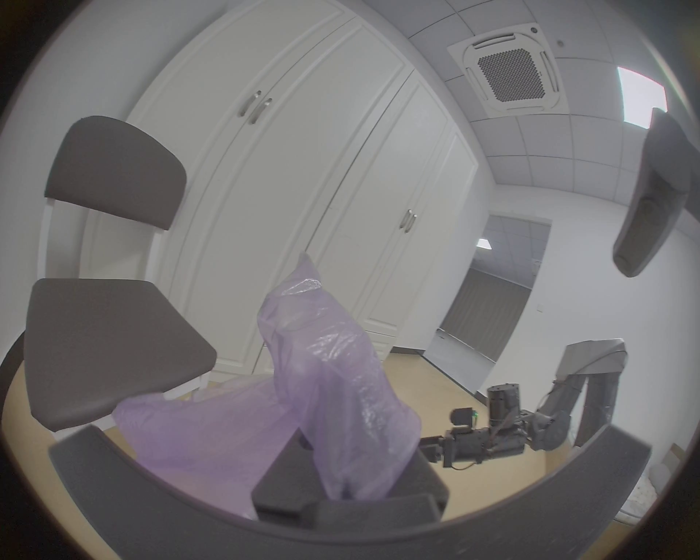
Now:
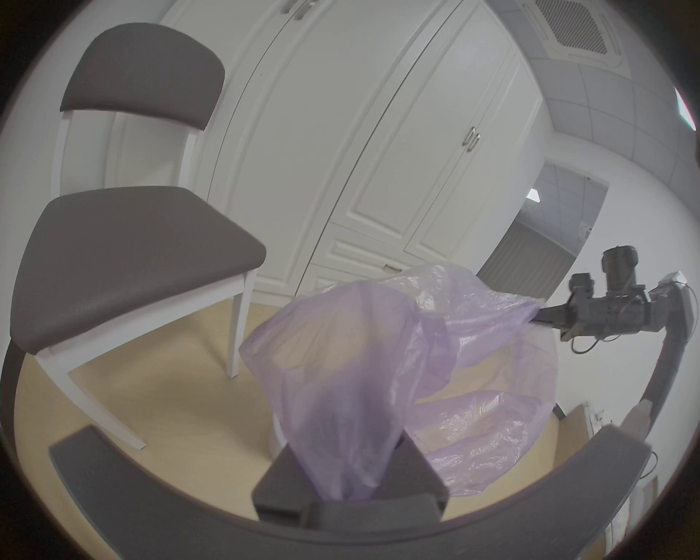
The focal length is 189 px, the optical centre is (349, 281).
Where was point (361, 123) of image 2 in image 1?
[304, 223]
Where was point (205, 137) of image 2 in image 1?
[169, 234]
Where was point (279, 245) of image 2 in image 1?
[234, 330]
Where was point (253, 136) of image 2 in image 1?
[210, 236]
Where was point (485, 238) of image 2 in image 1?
[440, 295]
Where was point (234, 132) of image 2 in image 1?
[193, 232]
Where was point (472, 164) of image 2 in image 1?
[411, 242]
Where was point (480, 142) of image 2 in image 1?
[417, 221]
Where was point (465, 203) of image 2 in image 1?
[407, 277]
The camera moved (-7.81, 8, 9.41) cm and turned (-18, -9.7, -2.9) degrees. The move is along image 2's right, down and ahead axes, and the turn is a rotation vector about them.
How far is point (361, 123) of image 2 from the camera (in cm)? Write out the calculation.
In image 1: (304, 223)
Lens distortion: too large to triangulate
Estimated depth ~ 48.2 cm
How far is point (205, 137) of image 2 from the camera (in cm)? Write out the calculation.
In image 1: (169, 234)
Lens distortion: too large to triangulate
Estimated depth ~ 35.8 cm
